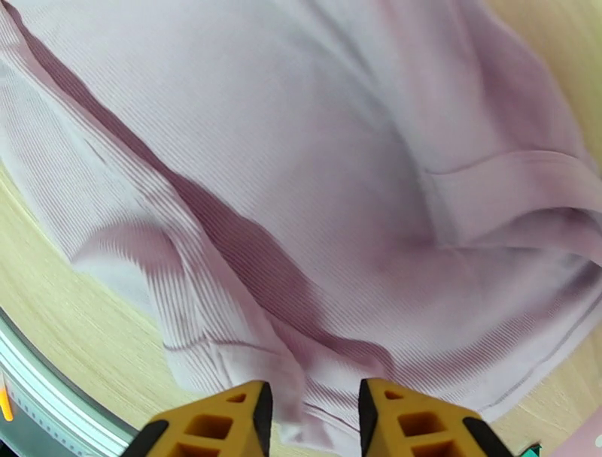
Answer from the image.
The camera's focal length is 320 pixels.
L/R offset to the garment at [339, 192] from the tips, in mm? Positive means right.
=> +8
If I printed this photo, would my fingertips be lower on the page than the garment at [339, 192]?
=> yes
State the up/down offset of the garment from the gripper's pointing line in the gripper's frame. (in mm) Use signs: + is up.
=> +46
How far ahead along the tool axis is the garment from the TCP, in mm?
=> 54
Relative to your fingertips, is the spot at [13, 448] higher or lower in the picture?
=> lower
